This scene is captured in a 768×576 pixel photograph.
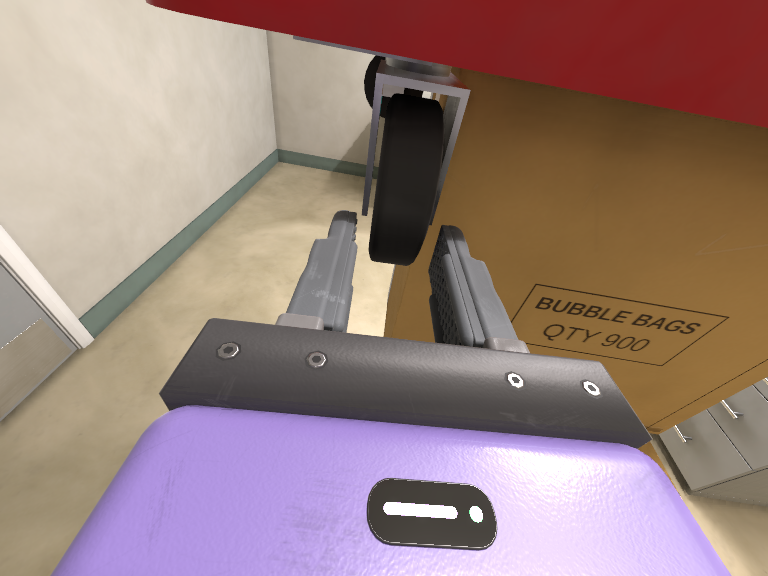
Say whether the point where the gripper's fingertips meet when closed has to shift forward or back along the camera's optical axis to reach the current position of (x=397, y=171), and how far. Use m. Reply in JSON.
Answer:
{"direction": "back", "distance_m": 0.032}

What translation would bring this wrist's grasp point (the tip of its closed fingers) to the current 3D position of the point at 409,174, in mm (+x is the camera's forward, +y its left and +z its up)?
(-31, -5, 23)

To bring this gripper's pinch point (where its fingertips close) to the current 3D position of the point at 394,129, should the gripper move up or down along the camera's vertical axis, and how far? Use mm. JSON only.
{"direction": "up", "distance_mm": 41}

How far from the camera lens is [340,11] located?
0.285 feet

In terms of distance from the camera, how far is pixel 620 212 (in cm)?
23.1

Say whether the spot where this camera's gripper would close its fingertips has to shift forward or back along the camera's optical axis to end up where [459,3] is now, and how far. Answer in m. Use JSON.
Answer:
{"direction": "back", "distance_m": 0.068}

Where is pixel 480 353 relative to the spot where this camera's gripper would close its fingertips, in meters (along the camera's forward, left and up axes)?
(-0.082, -0.017, -0.039)

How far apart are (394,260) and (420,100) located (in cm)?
7.3

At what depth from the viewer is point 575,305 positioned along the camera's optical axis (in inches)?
11.71

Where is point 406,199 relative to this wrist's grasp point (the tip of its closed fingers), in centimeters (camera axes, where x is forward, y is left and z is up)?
(-2.8, -0.4, 1.4)

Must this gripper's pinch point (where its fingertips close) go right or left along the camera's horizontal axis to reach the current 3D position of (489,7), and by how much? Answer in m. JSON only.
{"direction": "right", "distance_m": 0.024}

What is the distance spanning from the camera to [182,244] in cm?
171.9

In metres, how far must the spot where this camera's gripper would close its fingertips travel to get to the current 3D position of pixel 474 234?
0.13

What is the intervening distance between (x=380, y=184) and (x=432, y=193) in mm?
22

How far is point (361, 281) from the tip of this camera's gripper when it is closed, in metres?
1.64

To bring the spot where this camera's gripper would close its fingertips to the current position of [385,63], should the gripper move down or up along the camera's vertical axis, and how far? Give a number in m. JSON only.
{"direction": "up", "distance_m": 0.087}

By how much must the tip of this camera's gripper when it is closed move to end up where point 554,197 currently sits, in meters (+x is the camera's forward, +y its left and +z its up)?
(0.076, -0.126, 0.047)

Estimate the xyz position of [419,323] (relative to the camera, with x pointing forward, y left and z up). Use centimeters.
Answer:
(33.6, -4.0, -4.0)

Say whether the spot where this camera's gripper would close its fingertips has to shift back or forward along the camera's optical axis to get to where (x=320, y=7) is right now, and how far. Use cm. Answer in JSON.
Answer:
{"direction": "back", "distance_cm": 6.5}
